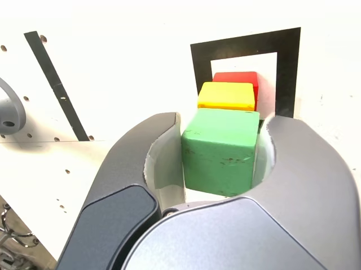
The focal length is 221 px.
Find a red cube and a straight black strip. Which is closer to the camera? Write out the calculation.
Red cube: at (240, 77), depth ≈ 20.7 cm
Straight black strip: at (53, 85), depth ≈ 28.2 cm
Compare the depths: 20.7 < 28.2
Closer: red cube
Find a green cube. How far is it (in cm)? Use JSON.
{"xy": [219, 158], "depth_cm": 11.6}
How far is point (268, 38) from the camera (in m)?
0.197
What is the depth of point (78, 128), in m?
0.313
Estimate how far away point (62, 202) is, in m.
0.436
